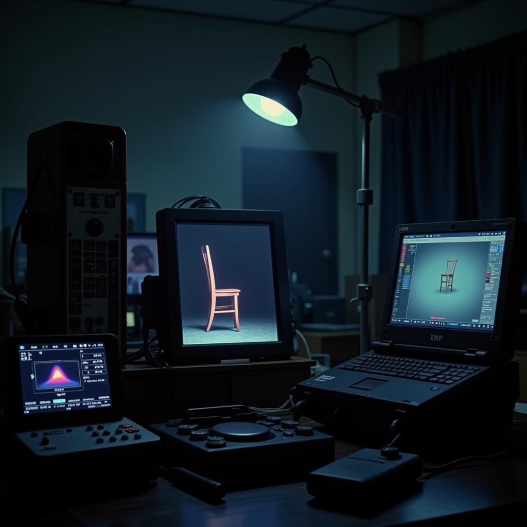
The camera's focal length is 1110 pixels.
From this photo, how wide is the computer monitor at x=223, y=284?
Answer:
I'd say 0.34 m.
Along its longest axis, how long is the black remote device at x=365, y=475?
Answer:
Probably 0.20 m.
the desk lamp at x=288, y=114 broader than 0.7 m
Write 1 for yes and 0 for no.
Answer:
0
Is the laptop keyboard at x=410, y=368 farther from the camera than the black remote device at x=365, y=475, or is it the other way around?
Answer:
The laptop keyboard is the more distant one.
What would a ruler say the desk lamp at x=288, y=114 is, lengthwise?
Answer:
close to 0.79 m
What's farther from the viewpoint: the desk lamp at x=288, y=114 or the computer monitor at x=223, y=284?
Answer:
The desk lamp.
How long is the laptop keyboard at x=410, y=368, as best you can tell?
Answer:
Approximately 0.28 m.
